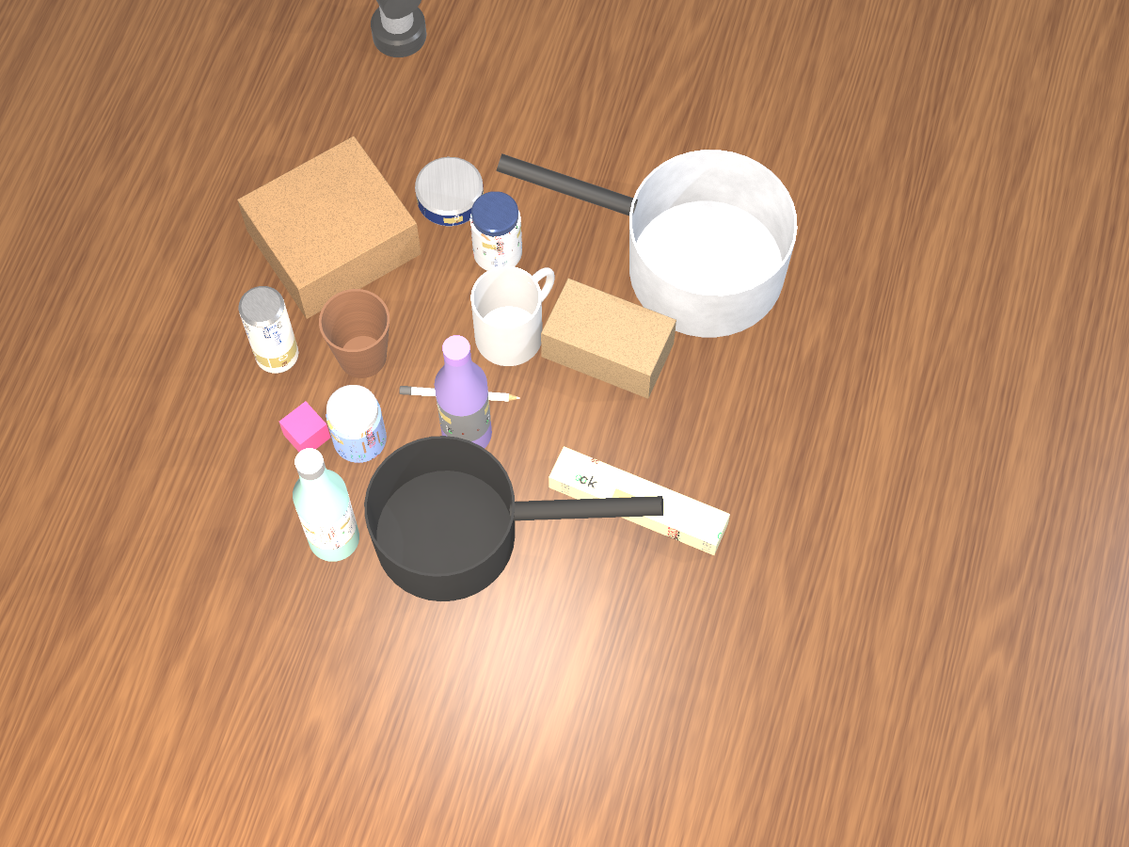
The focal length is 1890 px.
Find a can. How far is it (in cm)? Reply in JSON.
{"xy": [268, 329], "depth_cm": 219.4}
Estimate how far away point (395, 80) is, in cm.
247.4
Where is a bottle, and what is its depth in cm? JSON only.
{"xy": [324, 508], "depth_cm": 206.8}
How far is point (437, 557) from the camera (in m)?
2.20
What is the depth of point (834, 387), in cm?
229.4
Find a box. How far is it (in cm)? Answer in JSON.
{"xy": [618, 483], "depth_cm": 220.7}
